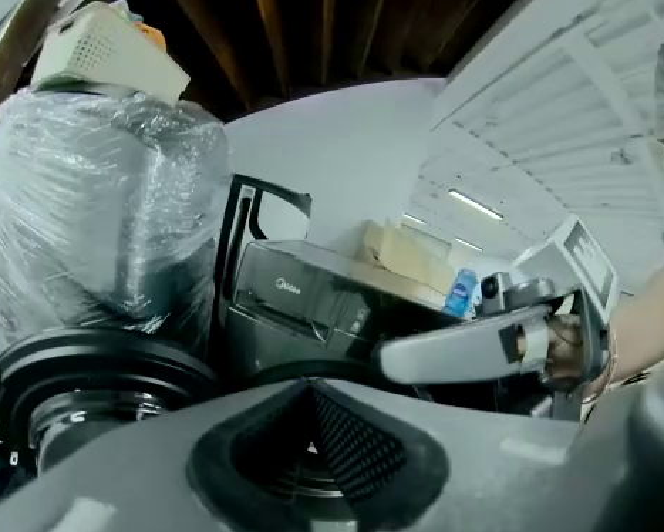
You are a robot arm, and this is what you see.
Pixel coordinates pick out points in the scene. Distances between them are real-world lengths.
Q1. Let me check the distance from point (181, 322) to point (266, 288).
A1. I get 27.7 cm.

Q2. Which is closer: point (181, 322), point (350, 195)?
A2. Pretty sure it's point (181, 322).

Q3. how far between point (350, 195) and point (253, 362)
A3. Roughly 144.5 cm in a straight line.

